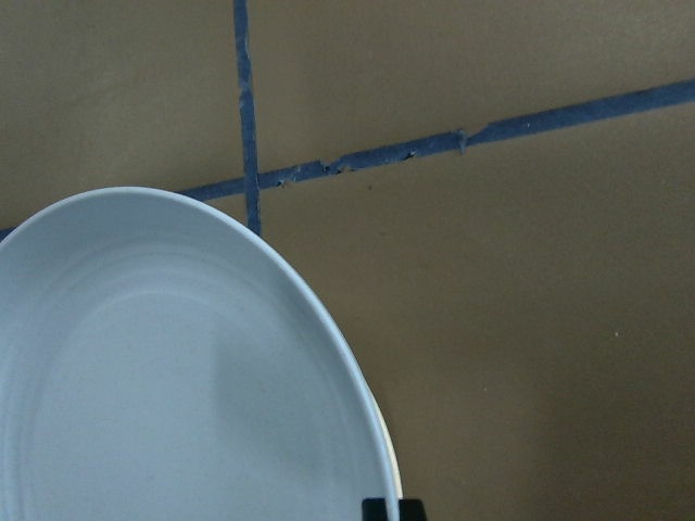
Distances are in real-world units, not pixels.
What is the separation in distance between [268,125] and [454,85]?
0.111 m

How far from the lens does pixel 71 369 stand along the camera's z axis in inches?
8.62

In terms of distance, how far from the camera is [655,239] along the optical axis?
0.708ft

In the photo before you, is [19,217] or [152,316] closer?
[152,316]

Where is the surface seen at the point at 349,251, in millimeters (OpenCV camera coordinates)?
(0, -4, 272)

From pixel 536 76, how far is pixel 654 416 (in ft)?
0.529

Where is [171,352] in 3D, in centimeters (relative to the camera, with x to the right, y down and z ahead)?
(-7.3, 3.8, 20.5)

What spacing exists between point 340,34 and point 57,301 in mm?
202

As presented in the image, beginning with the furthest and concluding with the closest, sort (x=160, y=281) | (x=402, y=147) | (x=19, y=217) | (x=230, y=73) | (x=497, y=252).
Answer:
(x=19, y=217), (x=230, y=73), (x=402, y=147), (x=497, y=252), (x=160, y=281)

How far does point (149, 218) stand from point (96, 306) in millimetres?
52

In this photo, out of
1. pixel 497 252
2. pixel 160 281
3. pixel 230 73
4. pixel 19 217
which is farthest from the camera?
pixel 19 217

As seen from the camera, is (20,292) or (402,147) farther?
(402,147)

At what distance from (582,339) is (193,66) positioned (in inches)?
11.04

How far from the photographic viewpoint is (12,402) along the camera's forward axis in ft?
0.741

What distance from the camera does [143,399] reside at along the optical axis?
0.208m

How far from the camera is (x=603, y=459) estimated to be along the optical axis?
217 mm

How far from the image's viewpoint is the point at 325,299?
274 millimetres

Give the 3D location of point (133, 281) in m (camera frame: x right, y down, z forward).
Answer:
(-0.090, 0.010, 0.209)

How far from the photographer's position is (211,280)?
0.202 metres

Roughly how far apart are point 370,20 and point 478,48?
2.54 inches

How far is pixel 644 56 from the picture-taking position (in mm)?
223

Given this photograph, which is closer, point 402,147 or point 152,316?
point 152,316

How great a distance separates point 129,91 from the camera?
0.348 metres
